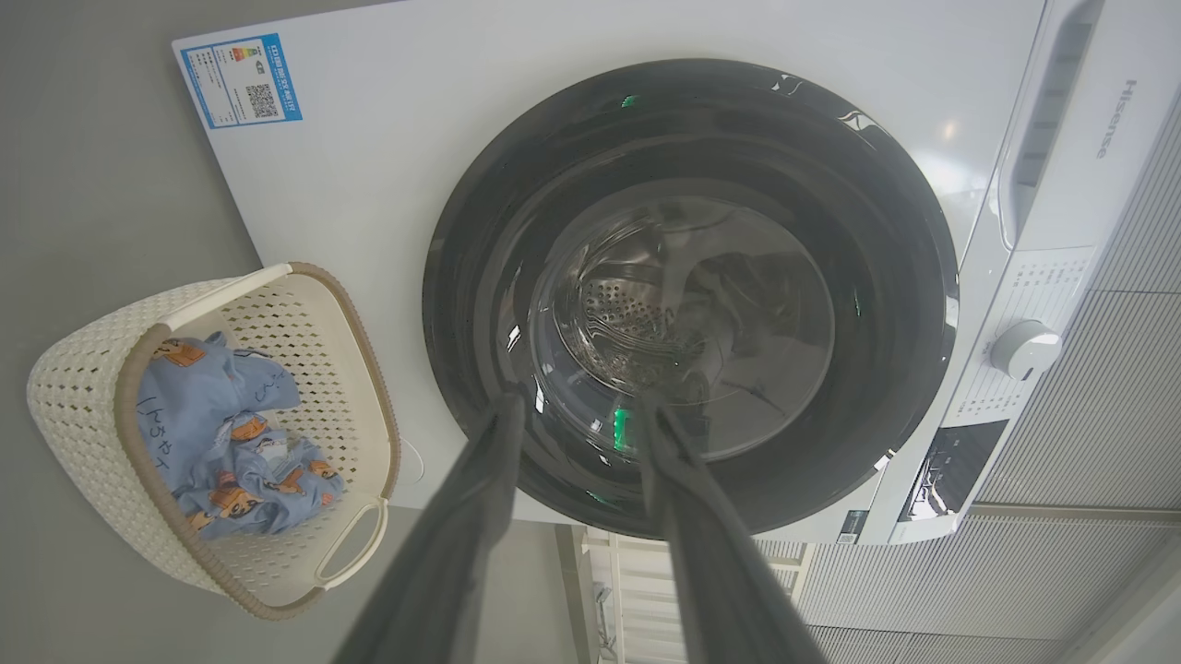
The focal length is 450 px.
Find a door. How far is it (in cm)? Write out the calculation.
Location: (480, 231)
Opposite edges: (421, 312), (957, 283)
Size in pixels = √((957 − 421)² + (312 − 283)²) = 537 px
True size ≈ 46.0 cm
Distance from the camera = focal length × true size ÷ size in pixels = 450 × 46.0 ÷ 537 = 38.5 cm
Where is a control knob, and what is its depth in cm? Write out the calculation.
Location: (1023, 348)
Opposite edges: (1007, 374), (1043, 325)
Size in pixels = √((1043 − 1007)² + (374 − 325)²) = 61 px
True size ≈ 5.3 cm
Distance from the camera = focal length × true size ÷ size in pixels = 450 × 5.3 ÷ 61 = 39.1 cm
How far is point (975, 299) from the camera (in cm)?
39.6
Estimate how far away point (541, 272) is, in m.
0.439
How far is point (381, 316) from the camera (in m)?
0.491
